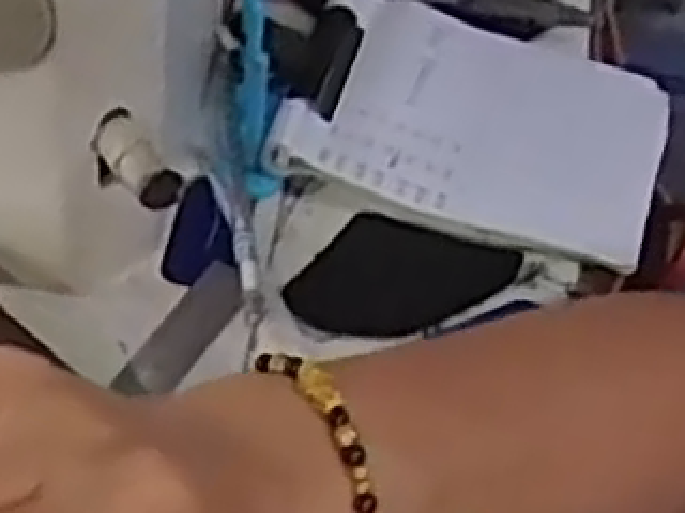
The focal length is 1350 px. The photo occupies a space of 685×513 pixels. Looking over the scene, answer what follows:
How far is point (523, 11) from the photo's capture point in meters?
0.565

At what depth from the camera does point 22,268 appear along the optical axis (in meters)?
0.475

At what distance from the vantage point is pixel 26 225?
46.1cm

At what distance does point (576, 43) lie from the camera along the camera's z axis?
0.567 m

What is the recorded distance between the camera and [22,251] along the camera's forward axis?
18.49 inches

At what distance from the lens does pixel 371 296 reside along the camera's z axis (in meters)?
0.490

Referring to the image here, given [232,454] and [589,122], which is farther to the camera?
[589,122]

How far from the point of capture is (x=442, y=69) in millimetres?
544

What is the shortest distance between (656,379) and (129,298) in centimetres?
19.7

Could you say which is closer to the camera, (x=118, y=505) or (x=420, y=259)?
(x=118, y=505)

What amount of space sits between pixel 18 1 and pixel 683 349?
8.38 inches

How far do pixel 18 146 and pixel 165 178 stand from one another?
0.165 feet

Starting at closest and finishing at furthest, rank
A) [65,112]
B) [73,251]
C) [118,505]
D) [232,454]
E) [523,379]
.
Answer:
[118,505], [232,454], [523,379], [65,112], [73,251]

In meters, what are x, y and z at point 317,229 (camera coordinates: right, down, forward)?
(-0.009, -0.010, 0.516)

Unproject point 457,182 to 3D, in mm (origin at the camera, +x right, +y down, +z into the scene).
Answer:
(44, -28, 516)

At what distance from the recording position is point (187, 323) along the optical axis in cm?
49.4

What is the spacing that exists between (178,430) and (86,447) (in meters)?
0.046

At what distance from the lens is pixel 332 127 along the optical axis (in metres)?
0.521

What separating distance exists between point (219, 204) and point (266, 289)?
0.134ft

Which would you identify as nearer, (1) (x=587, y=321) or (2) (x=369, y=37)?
(1) (x=587, y=321)

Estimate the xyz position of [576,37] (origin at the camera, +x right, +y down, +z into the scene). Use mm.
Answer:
(98, -92, 566)

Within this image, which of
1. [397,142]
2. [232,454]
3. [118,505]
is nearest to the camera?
[118,505]

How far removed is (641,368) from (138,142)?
0.547 ft
